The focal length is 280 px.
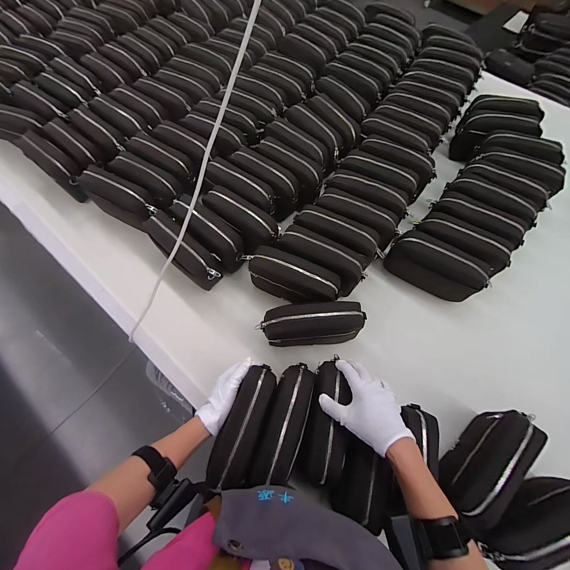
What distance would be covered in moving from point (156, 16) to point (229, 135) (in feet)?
2.112

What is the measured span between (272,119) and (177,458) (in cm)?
79.0

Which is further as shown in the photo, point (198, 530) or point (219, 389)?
point (219, 389)

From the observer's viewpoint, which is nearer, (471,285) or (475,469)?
(475,469)

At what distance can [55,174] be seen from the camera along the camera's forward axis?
0.698 m

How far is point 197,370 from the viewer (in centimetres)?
61.7

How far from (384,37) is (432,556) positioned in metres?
1.236

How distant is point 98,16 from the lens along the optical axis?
37.07 inches

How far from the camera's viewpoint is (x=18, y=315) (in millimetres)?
1530

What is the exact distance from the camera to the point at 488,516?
406 millimetres

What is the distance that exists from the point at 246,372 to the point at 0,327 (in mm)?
1780

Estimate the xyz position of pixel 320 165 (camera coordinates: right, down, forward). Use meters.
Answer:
(0.087, -0.298, 0.718)

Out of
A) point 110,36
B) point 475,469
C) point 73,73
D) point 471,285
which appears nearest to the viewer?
point 475,469

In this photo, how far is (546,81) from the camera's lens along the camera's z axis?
1.132m

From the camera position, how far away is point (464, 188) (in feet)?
2.123

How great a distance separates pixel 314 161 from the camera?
720mm

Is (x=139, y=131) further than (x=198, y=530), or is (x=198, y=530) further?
(x=139, y=131)

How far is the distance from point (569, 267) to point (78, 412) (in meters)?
1.972

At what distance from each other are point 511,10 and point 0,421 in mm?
3155

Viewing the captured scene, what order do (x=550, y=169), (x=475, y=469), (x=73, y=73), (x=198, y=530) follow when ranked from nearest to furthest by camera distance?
(x=198, y=530) → (x=475, y=469) → (x=550, y=169) → (x=73, y=73)

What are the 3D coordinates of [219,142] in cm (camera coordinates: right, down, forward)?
(-16.5, -35.6, 71.1)

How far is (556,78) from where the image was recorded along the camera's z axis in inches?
44.41

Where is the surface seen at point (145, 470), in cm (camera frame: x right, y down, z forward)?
(-19.0, 25.1, 37.8)
